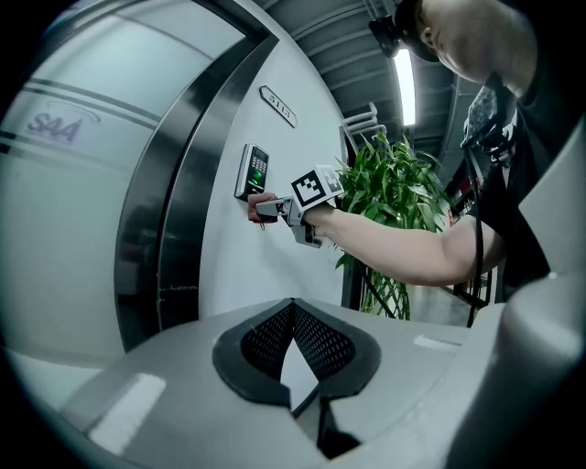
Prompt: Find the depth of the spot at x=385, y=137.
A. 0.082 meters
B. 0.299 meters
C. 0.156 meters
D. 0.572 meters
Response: D

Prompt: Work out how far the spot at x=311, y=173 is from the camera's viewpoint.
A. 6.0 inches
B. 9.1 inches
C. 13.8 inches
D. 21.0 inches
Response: B

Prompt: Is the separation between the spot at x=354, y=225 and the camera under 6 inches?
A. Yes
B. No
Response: B

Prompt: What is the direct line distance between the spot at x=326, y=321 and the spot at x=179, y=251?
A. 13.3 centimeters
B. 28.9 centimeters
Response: B

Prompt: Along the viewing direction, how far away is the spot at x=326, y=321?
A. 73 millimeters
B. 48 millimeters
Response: A

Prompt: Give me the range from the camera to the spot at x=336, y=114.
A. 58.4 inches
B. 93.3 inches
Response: A

